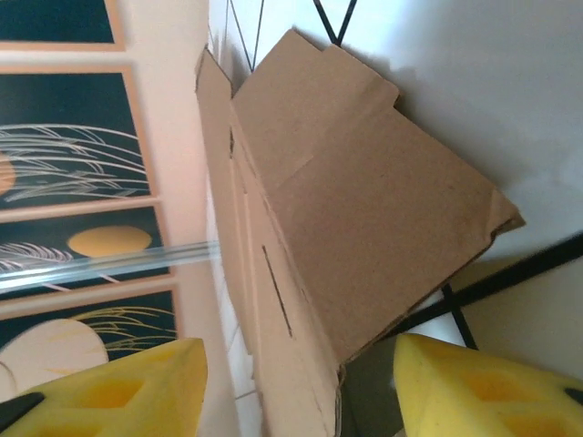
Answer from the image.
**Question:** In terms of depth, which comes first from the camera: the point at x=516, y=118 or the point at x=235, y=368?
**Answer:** The point at x=516, y=118

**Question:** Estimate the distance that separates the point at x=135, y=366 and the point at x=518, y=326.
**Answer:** 8.1cm

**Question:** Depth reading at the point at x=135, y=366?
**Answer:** 7.4cm

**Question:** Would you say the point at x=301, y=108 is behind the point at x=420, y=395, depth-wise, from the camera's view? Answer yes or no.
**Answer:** Yes

